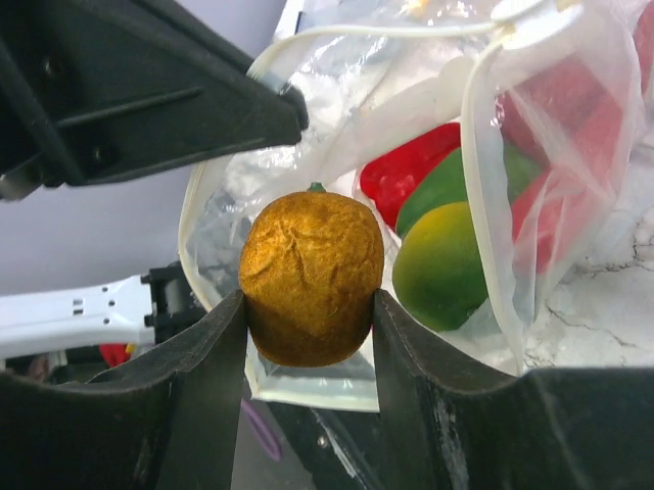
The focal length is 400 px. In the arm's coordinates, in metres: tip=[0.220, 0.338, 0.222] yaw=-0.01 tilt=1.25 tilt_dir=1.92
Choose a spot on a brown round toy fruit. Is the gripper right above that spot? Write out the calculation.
Brown round toy fruit: at (312, 255)
Spot straight below the gripper: (441, 308)
Gap right in the image ≈ 0.018 m, after correcting for the viewing angle (in raw pixels, the point is left of the landing spot)
Gap up in the image ≈ 0.012 m
Image right, in the arm's axes = (cos(yaw), sin(yaw)) = (cos(-0.01), sin(-0.01)) = (1.000, -0.010)
Image up, in the arm's axes = (-sin(yaw), cos(yaw)) = (0.010, 1.000)
Move = gap right × image right + gap up × image up = 0.018 × (1.000, -0.010) + 0.012 × (0.010, 1.000) = (0.018, 0.012) m
New position = tip + move = (0.220, 0.338) + (0.018, 0.012) = (0.238, 0.350) m
Distance to move = √(0.018² + 0.012²) = 0.022 m
Lined up (within 0.02 m)? 0.022 ≥ 0.02, so no
